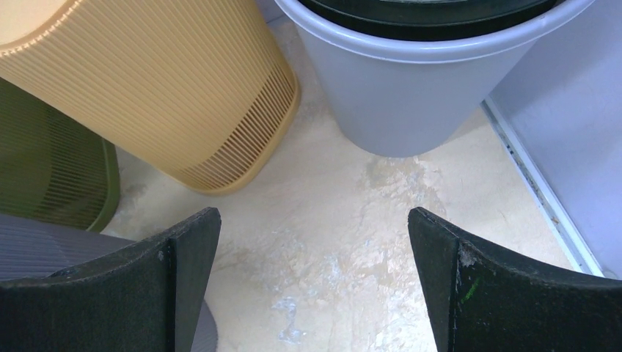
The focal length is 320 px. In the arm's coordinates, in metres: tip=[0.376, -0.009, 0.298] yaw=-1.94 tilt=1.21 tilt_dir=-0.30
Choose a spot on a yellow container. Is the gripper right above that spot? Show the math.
Yellow container: at (165, 71)
Spot straight below the gripper: (354, 256)
Gap right in the picture ≈ -0.135 m
Gap up in the picture ≈ 0.135 m
Picture right, in the arm's axes = (cos(yaw), sin(yaw)) = (cos(-1.94), sin(-1.94)) = (-0.361, -0.933)
Picture up, in the arm's axes = (-sin(yaw), cos(yaw)) = (0.933, -0.361)
Move = gap right * picture right + gap up * picture up = -0.135 * (-0.361, -0.933) + 0.135 * (0.933, -0.361) = (0.175, 0.077) m
Goal = tip + move = (0.376, -0.009) + (0.175, 0.077) = (0.551, 0.068) m
Distance to move = sqrt(0.175^2 + 0.077^2) = 0.191 m
Lined up (within 0.02 m)? 0.191 >= 0.02, so no
